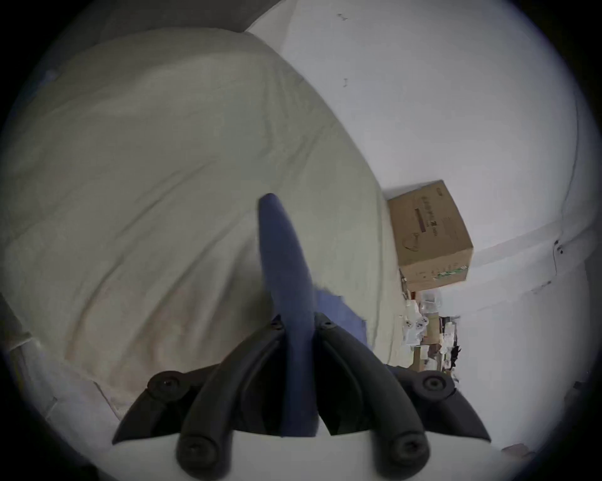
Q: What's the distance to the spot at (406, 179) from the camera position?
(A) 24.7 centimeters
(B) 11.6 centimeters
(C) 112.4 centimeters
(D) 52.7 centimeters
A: C
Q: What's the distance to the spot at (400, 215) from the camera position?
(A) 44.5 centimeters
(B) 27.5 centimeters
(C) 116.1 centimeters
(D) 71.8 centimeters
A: C
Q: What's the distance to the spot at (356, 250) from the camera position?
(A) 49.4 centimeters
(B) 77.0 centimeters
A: A
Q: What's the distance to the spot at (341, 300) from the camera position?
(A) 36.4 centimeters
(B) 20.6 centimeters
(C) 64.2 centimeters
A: A
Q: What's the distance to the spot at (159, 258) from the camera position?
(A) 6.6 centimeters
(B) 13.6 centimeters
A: B
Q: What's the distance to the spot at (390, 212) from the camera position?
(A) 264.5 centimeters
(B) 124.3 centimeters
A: B
